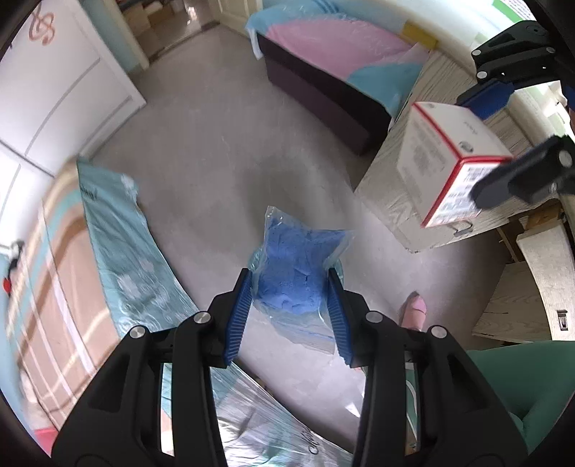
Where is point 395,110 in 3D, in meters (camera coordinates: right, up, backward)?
(0.274, 0.303, -0.475)

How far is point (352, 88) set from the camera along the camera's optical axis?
56.9 centimetres

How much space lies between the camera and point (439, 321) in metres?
0.68

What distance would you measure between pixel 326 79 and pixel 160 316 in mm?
872

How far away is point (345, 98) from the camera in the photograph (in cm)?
63.8

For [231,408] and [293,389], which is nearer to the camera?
[231,408]

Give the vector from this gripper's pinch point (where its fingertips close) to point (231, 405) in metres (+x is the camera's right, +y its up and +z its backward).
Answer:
(-0.137, -0.384, -0.245)

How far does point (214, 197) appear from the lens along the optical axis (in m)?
0.83

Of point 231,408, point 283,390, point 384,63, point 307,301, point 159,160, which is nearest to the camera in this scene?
point 307,301

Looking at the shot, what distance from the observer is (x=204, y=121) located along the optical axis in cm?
93.2

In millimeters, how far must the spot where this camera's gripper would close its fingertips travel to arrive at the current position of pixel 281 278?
33

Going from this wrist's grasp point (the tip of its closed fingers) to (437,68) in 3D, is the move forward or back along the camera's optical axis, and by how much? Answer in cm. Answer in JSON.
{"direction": "forward", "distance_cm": 8.7}

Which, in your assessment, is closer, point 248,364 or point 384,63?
point 384,63

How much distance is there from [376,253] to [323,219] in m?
0.23

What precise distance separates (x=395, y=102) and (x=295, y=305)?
22.89 inches

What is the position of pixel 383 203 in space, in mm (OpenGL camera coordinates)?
(303, 74, -675)

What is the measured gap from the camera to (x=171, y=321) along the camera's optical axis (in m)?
0.47

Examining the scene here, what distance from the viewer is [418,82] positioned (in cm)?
27.3

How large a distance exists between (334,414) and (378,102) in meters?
1.09

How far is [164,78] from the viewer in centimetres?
107.0

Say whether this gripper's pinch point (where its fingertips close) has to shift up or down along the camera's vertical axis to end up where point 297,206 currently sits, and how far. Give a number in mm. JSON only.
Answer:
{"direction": "up", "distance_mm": 106}

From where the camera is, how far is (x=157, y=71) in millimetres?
1109

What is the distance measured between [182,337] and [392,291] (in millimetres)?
799

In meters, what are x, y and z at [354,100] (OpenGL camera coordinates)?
(0.208, 0.404, -0.610)

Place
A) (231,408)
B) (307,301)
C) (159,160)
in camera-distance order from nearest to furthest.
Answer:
(307,301) → (231,408) → (159,160)

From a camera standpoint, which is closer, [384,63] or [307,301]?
[307,301]

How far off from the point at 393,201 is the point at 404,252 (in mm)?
251
